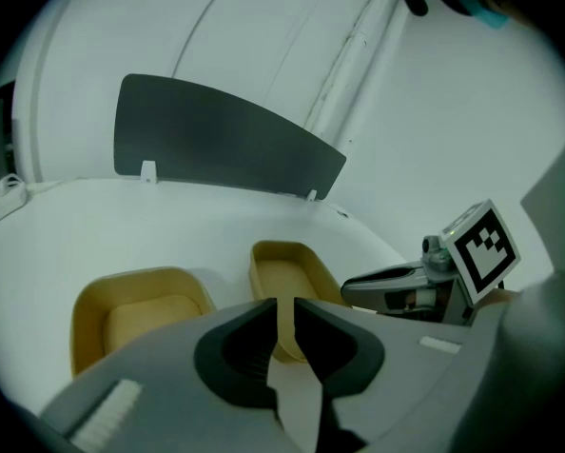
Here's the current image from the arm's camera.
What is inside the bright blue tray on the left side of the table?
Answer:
The tray there is yellowish-tan, not blue, and looks empty.
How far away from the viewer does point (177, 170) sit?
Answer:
approx. 0.31m
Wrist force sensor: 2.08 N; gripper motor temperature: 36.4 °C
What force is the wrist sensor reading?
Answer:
2.08 N
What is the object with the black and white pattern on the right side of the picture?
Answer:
It is a square fiducial marker mounted on a gripper-like device.
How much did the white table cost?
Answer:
Can't tell from the photo.
